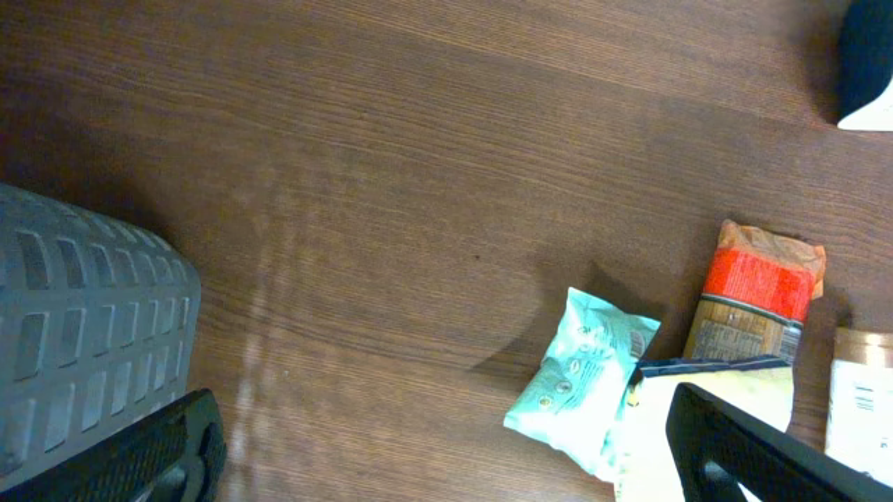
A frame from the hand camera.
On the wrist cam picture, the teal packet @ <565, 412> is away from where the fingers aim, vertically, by 0.18 m down.
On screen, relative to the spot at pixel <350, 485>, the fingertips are higher.
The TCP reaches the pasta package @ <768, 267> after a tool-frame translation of 0.25 m right, 0.09 m down and 0.24 m forward.
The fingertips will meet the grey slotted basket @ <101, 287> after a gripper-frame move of 0.17 m left, 0.04 m down and 0.12 m forward.
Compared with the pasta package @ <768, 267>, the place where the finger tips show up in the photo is lower.
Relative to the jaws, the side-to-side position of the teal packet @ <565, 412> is 0.09 m right.
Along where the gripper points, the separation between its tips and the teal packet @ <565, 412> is 0.18 m.
